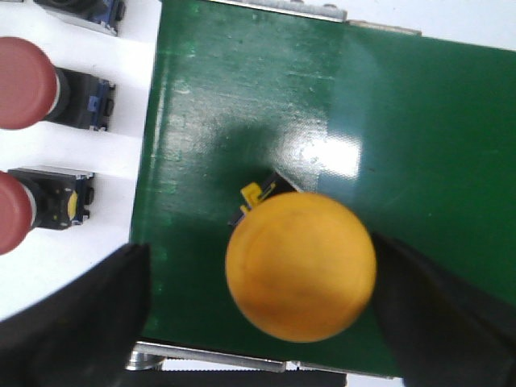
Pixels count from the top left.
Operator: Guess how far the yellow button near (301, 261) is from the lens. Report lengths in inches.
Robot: 4.3in
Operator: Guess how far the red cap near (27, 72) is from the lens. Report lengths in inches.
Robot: 6.4in
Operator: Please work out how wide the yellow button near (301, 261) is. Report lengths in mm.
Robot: 43mm
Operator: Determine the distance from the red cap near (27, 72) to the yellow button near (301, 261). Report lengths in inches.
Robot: 5.4in
